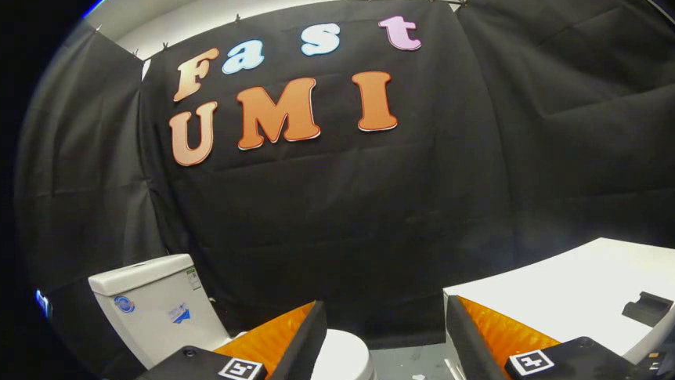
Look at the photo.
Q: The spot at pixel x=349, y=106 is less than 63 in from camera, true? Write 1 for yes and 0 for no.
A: 1
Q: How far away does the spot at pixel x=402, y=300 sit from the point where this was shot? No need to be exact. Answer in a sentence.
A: The spot at pixel x=402, y=300 appears at a camera distance of 123 cm.
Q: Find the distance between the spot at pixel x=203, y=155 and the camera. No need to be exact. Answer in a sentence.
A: The camera sees the spot at pixel x=203, y=155 at a depth of 124 cm.
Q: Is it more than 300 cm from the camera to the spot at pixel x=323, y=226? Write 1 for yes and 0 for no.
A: 0
